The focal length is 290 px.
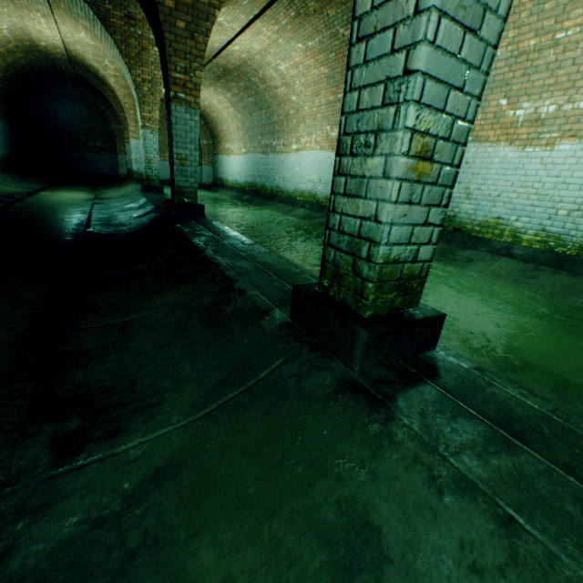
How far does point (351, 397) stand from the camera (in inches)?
49.0

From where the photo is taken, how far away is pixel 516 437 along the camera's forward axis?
44.0 inches

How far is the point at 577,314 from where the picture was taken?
364 centimetres

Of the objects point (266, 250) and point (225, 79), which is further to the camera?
point (225, 79)

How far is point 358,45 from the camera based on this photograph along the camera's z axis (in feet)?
4.28

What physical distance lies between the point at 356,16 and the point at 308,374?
1.64 metres

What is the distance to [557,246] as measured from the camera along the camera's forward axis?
464 centimetres

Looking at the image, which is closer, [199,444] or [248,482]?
[248,482]

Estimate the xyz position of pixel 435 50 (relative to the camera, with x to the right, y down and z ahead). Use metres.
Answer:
(0.53, -0.89, 1.08)

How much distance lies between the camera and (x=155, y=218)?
542 cm

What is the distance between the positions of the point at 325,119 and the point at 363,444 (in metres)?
9.84

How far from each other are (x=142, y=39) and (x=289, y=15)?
12.9 ft

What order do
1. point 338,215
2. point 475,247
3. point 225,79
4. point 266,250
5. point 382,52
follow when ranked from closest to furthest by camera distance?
point 382,52
point 338,215
point 266,250
point 475,247
point 225,79

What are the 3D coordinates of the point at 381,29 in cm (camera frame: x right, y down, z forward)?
(37, -107, 119)

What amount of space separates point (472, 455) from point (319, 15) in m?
8.63

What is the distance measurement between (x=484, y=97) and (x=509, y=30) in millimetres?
897

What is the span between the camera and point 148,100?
8.53 metres

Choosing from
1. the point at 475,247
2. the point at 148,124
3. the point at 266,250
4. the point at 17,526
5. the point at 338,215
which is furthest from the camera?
the point at 148,124

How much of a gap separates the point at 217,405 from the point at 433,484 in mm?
959

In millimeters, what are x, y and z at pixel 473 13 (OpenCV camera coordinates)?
(685, -1049, 1099)

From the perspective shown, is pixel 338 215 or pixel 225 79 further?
pixel 225 79

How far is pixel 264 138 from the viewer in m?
12.6

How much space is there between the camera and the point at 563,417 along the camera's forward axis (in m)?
1.26
